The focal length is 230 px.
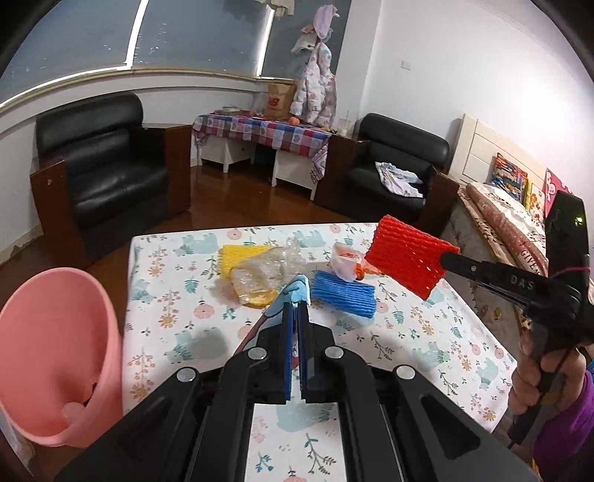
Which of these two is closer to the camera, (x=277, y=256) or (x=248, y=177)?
(x=277, y=256)

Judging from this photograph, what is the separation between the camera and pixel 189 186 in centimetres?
122.3

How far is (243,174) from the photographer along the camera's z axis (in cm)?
198.6

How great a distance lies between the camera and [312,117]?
173.4cm

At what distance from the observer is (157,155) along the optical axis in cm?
97.9

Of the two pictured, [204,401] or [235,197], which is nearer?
[204,401]

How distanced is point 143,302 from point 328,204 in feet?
5.001

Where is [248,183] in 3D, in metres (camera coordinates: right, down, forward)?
(-0.393, -0.576, 1.840)

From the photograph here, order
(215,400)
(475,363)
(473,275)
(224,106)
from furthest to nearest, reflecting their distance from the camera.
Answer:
(224,106) > (475,363) > (473,275) > (215,400)

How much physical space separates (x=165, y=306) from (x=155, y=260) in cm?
8.5

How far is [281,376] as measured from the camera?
0.234 ft

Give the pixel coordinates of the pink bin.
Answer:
(56, 352)

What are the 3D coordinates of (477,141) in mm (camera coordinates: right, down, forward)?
(1506, -917, 1280)

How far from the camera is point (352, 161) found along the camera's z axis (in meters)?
1.386

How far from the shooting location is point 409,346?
0.246 metres

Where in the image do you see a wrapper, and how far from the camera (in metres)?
(295,291), 0.137 metres

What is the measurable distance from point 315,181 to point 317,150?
22.7cm

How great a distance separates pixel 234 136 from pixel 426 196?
155.2 cm

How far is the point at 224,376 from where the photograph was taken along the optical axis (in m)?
0.064
